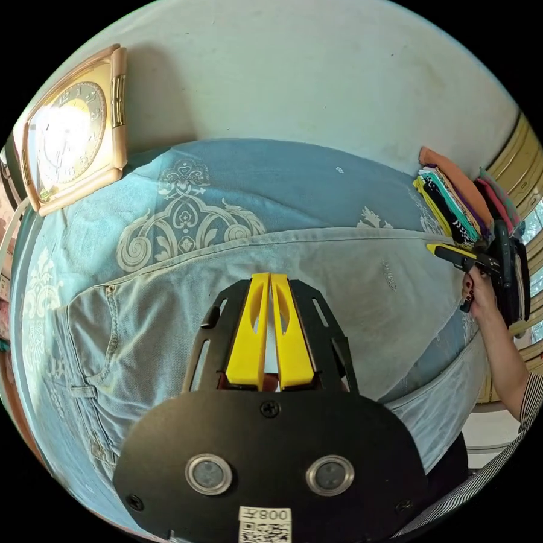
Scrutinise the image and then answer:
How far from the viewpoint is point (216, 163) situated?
35.5cm

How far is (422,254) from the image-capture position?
0.383 metres

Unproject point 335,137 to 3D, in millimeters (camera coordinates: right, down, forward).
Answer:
(231, -489, 479)

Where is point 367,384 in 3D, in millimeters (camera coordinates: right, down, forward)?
(160, 184, 215)

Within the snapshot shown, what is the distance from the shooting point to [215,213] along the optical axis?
0.969ft

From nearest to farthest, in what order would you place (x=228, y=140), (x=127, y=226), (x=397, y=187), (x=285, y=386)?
(x=285, y=386), (x=127, y=226), (x=228, y=140), (x=397, y=187)

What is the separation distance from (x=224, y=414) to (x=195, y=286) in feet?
0.715

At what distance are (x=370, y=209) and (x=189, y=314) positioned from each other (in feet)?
1.567

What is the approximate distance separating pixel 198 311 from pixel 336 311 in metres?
0.214

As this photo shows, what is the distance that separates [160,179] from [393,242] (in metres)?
0.582

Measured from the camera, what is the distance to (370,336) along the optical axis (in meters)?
0.251

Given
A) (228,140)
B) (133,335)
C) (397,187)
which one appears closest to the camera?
(133,335)

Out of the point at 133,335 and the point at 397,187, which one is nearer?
the point at 133,335

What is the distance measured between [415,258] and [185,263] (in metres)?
0.546

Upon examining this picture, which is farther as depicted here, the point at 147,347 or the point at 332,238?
the point at 332,238

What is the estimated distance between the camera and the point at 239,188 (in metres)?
0.330

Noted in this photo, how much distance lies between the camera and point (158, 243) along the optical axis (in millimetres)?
251

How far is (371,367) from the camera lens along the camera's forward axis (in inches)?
9.00

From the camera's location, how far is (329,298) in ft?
0.874

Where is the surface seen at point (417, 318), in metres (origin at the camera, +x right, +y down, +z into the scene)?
(0.328, 0.101, 0.287)

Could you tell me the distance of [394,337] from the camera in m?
0.258

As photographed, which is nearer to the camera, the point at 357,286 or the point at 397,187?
the point at 357,286

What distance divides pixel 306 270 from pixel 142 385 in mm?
302
